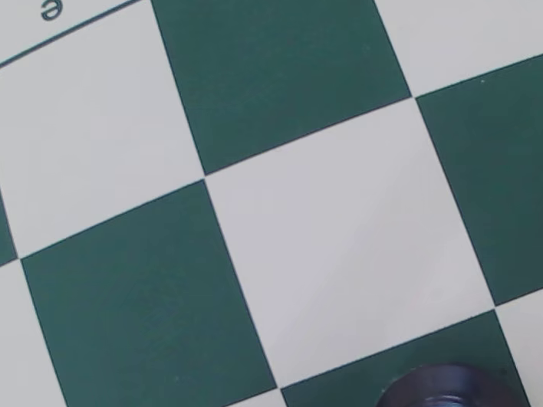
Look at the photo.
**Question:** How far is the point at (264,379) from the point at (21,290) (cm)?
**Answer:** 4.8 centimeters

**Question:** Quick one: depth of the point at (14,235) (cm)?
**Answer:** 16.6 centimeters

**Question:** Give me the depth of the point at (54,313). Answer in cm.
**Answer:** 16.2 centimeters

**Question:** What depth does the camera see the point at (264,379) at (cm)?
**Answer:** 15.4 centimeters

**Question:** Is the point at (21,290) less than 20 centimeters away from where the picture was taken?
**Answer:** Yes

